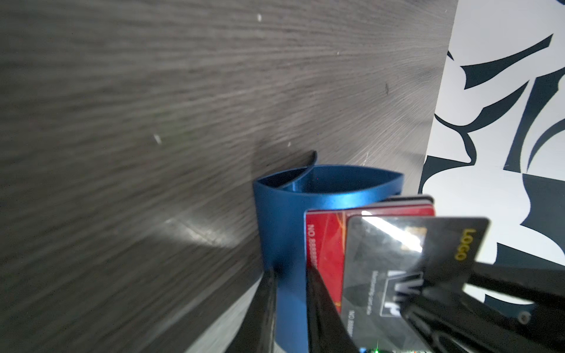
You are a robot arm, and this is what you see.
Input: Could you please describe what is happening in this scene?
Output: A black gripper is holding a dark card marked "LOGO", with a red card just behind it, beside a shiny blue holder. The holder is next to a grey surface with a wood-grain look. A bold black and white pattern fills the right side of the view.
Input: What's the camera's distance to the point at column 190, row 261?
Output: Approximately 68 mm.
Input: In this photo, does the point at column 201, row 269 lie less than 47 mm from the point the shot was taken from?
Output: No
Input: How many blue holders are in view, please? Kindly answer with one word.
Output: One
